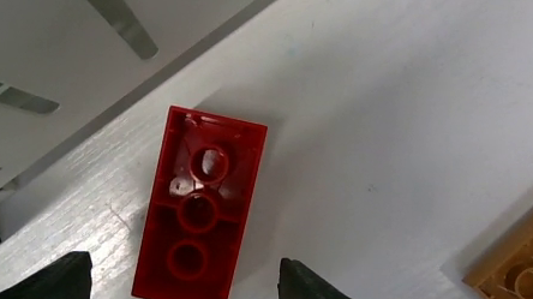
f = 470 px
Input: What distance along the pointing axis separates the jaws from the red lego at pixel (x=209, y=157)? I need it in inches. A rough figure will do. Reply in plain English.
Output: Counting only the direction the gripper points, the red lego at pixel (x=209, y=157) is ahead of the jaw tips by 1 in.
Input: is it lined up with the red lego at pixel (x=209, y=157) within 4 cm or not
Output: Yes
